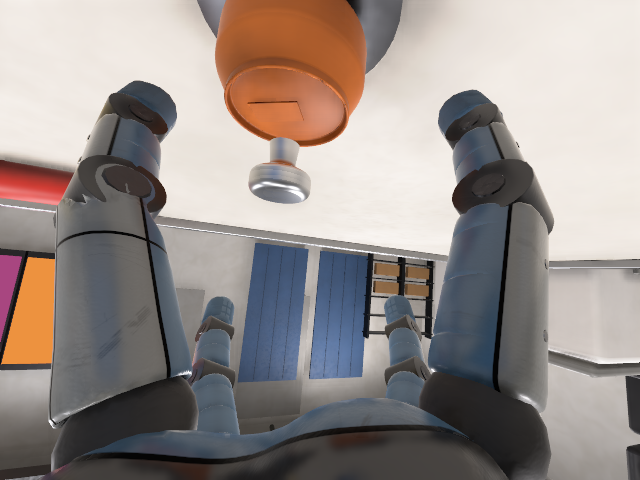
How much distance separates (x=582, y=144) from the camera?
22.4 cm

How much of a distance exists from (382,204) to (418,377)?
1.209 ft

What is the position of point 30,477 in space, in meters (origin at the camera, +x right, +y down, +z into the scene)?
(-4.499, 3.691, 3.886)

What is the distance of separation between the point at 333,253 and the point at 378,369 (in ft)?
11.752

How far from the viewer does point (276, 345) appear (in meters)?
6.186

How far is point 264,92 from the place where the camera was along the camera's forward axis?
10.9cm

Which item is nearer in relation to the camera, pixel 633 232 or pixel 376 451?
pixel 376 451

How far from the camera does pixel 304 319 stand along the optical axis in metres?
6.564

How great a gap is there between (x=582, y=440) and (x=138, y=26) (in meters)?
6.784

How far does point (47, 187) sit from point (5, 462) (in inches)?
314.17

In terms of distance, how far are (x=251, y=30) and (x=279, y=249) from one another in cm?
645.3

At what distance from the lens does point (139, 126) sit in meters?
0.073

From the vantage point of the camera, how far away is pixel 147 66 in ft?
0.588

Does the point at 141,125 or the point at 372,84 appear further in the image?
the point at 372,84

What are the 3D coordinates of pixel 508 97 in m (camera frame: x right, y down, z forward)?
(0.134, -0.101, 0.178)

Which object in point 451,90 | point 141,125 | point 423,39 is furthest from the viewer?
point 451,90

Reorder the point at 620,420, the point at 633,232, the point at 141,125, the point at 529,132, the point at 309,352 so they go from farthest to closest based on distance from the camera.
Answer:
the point at 309,352 → the point at 620,420 → the point at 633,232 → the point at 529,132 → the point at 141,125

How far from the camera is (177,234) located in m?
5.878

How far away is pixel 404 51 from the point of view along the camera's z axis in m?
0.150

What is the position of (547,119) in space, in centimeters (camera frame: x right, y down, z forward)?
(17.9, -9.5, 19.7)

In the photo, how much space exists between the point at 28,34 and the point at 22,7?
25 millimetres

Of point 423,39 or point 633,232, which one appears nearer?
point 423,39

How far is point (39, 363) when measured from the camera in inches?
187.03
